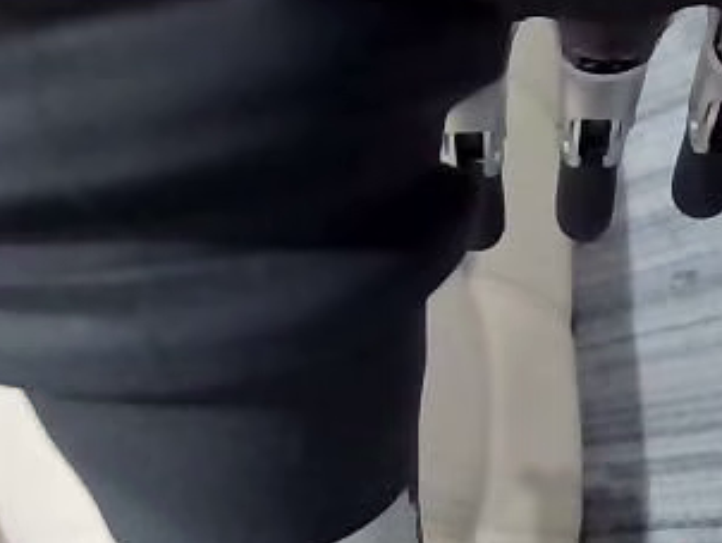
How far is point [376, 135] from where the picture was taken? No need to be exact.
6 cm

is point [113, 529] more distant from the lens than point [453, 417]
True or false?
false

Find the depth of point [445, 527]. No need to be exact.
51 cm

